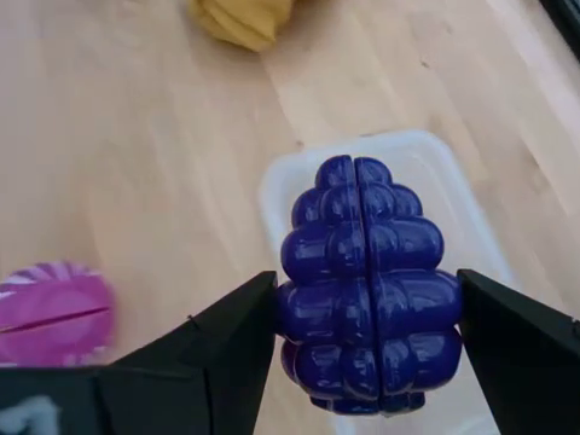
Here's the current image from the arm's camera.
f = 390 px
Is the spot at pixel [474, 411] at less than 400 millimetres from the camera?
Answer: Yes
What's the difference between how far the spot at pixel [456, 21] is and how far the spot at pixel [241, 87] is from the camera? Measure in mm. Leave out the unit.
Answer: 60
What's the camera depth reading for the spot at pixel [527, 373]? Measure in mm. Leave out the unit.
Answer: 68
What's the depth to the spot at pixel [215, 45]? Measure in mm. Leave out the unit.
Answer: 297
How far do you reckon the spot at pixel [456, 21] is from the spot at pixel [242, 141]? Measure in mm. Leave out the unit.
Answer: 238
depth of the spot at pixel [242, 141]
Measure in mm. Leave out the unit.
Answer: 273
